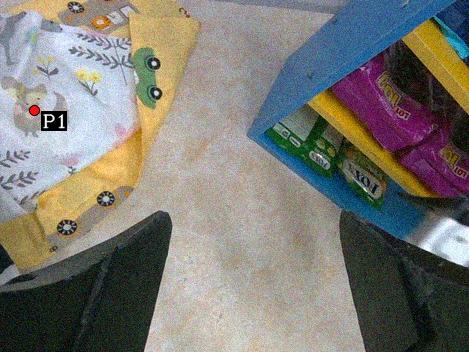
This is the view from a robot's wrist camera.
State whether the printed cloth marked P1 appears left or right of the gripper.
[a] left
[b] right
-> [a]
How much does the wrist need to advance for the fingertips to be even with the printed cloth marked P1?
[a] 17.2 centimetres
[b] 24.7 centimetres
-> [a]
